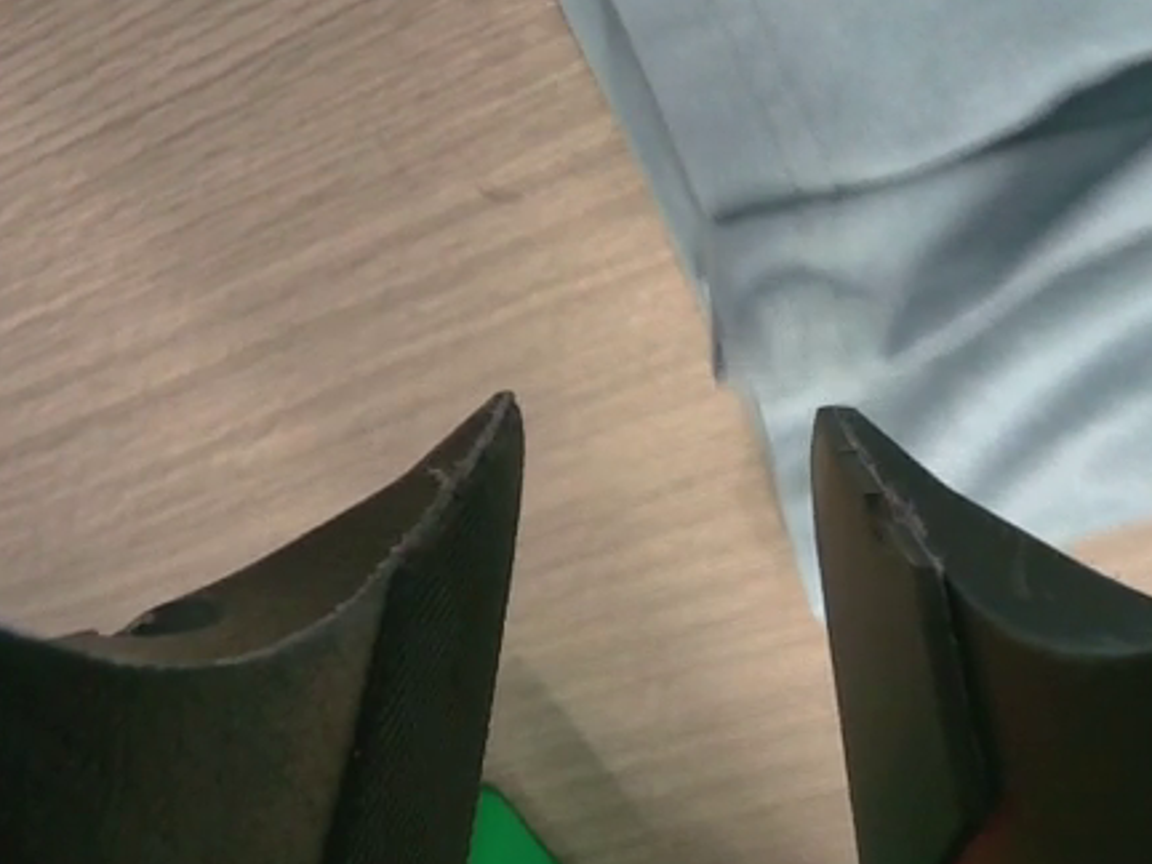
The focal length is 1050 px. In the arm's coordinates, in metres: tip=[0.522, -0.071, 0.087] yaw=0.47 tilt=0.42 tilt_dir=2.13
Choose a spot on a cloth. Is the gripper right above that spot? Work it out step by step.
Cloth: pixel (1060, 12)
Where the gripper would land: (690, 233)
Offset right in the picture ≈ 0.065 m
Offset up in the picture ≈ 0.044 m
Picture right, in the arm's axes = (cos(yaw), sin(yaw)) = (cos(0.47), sin(0.47)) = (0.892, 0.453)
Picture up, in the arm's axes = (-sin(yaw), cos(yaw)) = (-0.453, 0.892)
Move = offset right × picture right + offset up × picture up = 0.065 × (0.892, 0.453) + 0.044 × (-0.453, 0.892) = (0.038, 0.069) m
Goal = tip + move = (0.522, -0.071) + (0.038, 0.069) = (0.560, -0.002) m
Distance to move = √(0.038² + 0.069²) = 0.079 m
Lined up (within 0.02 m)? 0.079 ≥ 0.02, so no
